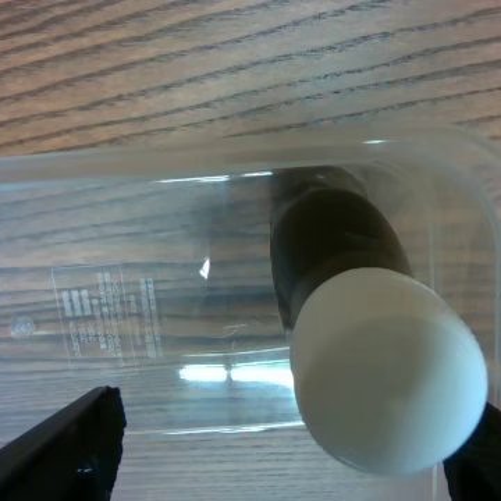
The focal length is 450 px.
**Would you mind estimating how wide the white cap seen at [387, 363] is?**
0.033 m

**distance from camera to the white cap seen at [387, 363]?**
0.067 m

